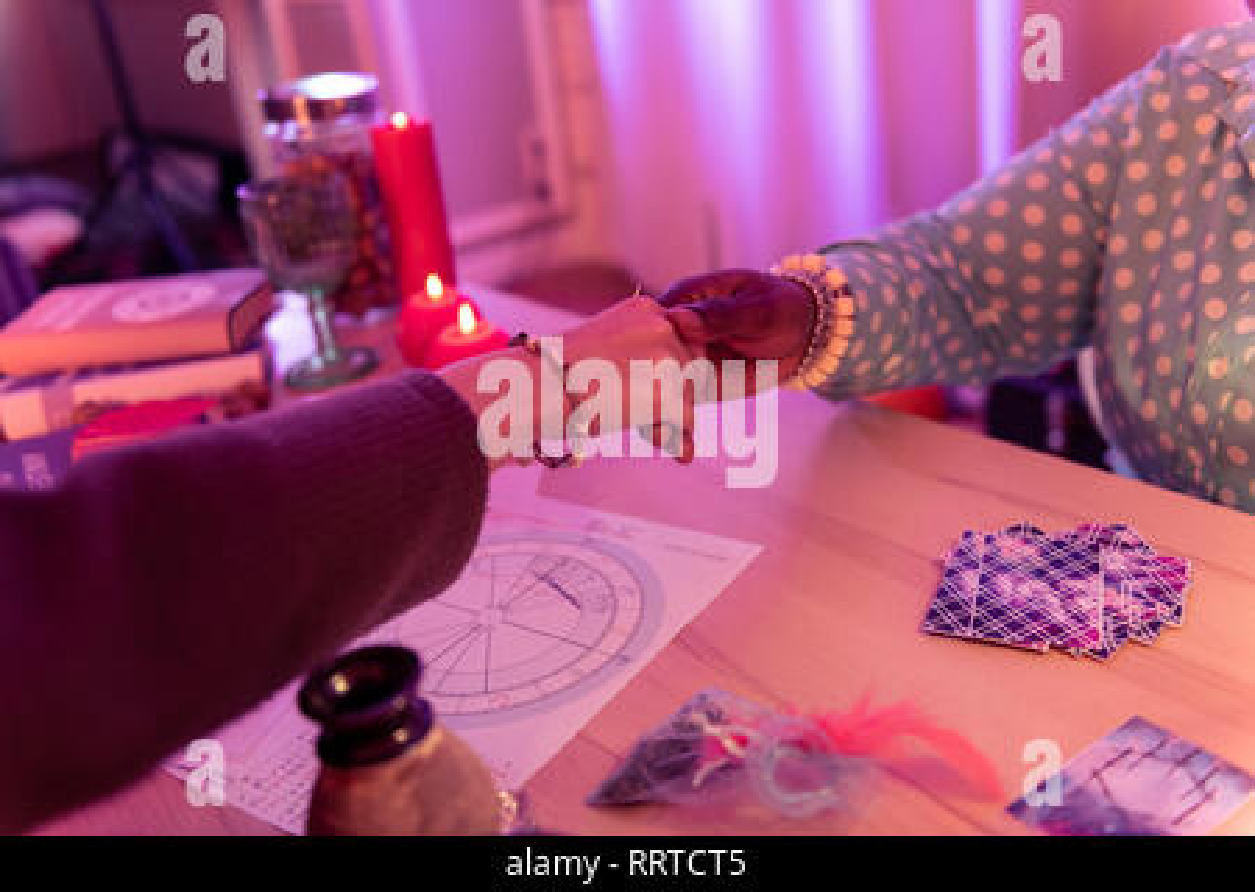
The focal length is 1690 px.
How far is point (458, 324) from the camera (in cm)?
109.5
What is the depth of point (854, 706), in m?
0.796
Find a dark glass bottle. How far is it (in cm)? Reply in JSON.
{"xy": [391, 756], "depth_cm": 68.9}
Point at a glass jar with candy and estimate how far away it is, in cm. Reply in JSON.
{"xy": [344, 149], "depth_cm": 122.2}
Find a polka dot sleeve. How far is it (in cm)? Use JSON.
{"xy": [991, 266], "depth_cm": 107.5}
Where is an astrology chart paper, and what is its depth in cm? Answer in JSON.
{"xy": [514, 645], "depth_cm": 86.0}
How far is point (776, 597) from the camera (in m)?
0.869
